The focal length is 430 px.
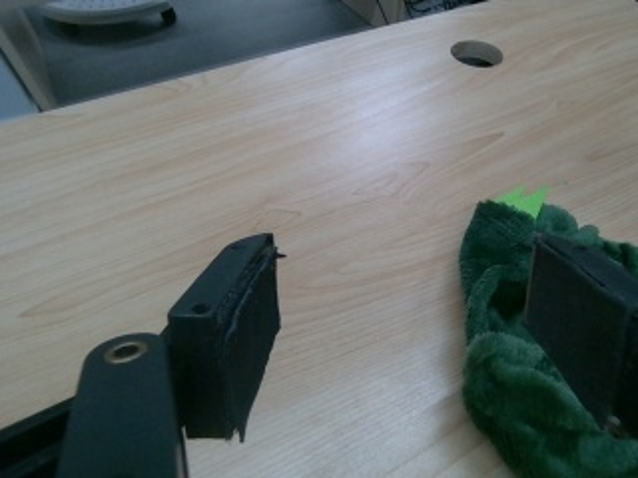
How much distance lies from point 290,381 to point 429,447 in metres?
0.070

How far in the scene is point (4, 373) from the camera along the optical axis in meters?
0.218

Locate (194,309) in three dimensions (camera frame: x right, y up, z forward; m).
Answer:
(-0.020, -0.011, 0.071)

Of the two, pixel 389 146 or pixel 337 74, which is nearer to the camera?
pixel 389 146

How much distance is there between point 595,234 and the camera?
0.713 feet

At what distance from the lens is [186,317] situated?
0.225 feet

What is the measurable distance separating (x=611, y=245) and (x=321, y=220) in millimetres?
170

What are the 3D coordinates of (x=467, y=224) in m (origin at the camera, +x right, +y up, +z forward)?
(0.093, 0.009, 0.264)

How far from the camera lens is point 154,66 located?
4.671 feet

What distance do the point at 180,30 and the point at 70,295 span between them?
1.569m

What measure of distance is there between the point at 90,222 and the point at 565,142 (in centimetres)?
33.1

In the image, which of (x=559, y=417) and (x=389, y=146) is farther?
(x=389, y=146)

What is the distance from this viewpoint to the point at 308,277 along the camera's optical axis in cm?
24.4

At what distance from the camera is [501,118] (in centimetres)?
33.0

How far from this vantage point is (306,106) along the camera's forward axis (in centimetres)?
34.4

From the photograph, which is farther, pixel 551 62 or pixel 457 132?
pixel 551 62

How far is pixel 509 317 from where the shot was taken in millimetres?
203

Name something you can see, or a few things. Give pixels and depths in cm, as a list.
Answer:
- tag (527,202): 22.4 cm
- cloth (523,389): 15.4 cm
